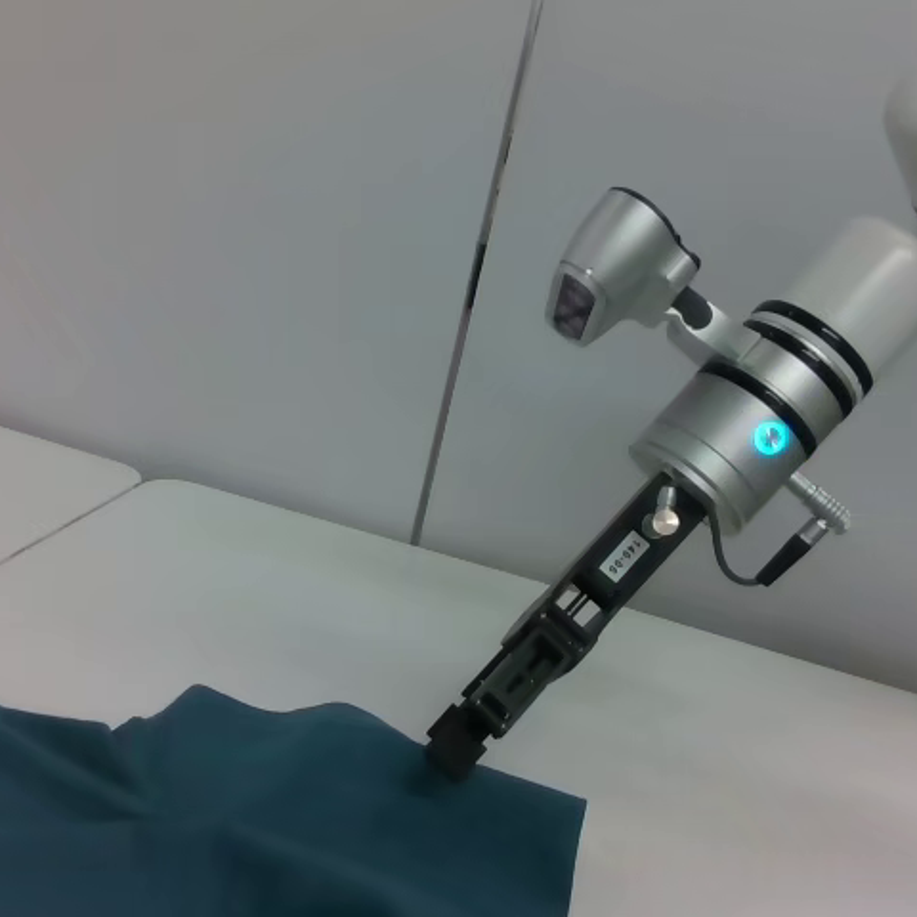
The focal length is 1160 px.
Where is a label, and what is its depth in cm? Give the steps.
Position in the image: (635, 545)
Edges: (607, 574), (641, 538)
Apparent size = sqrt((641 - 607)^2 + (574 - 538)^2) = 50 px
Real size: about 1.9 cm
Depth = focal length * real size / apparent size = 1160 * 1.9 / 50 = 44.1 cm
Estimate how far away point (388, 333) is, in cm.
76.9
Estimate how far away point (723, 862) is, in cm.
50.0
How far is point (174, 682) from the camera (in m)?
0.56
